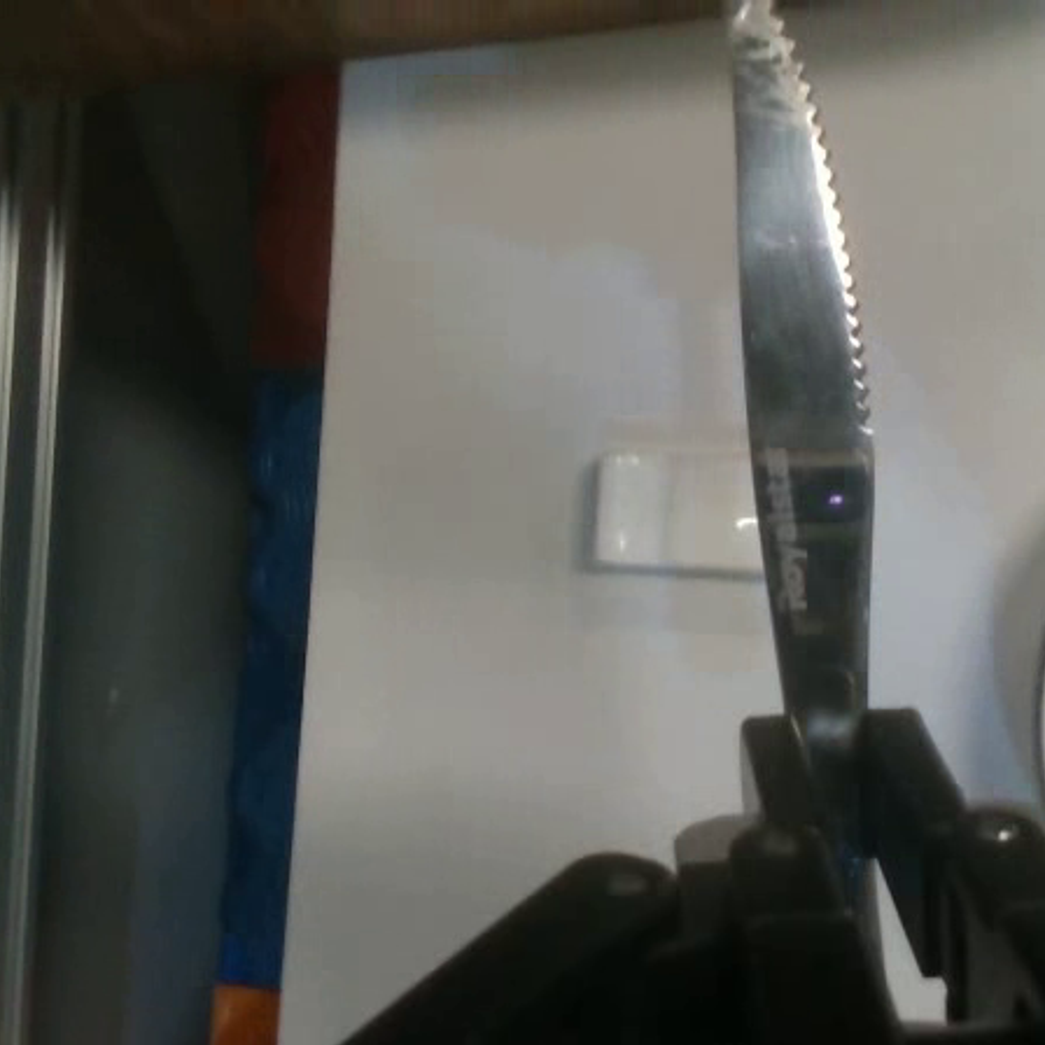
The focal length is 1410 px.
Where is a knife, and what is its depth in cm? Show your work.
Position in the image: (803, 351)
Endpoints: (745, 388), (863, 378)
Apparent span = sqrt((863 - 745)^2 + (388 - 378)^2) = 118 px
Physical span ≈ 1.4 cm
Depth = focal length * physical span / apparent span = 1410 * 1.4 / 118 = 16.7 cm
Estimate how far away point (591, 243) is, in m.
0.398
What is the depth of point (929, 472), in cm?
37.9
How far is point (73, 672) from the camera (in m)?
0.554
